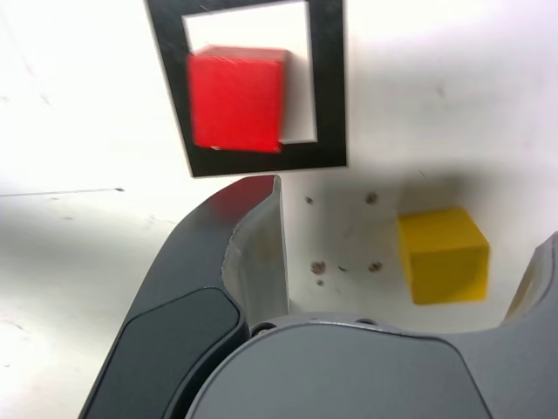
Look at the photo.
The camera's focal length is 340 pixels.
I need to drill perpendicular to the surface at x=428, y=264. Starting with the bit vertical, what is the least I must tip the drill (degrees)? 7 deg
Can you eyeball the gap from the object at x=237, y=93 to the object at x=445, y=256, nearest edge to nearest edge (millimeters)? 92 millimeters
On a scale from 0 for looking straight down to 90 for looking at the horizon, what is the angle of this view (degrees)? 31 deg
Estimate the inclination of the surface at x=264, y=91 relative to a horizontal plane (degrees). 1 deg
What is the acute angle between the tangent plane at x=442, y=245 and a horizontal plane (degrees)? 88 deg
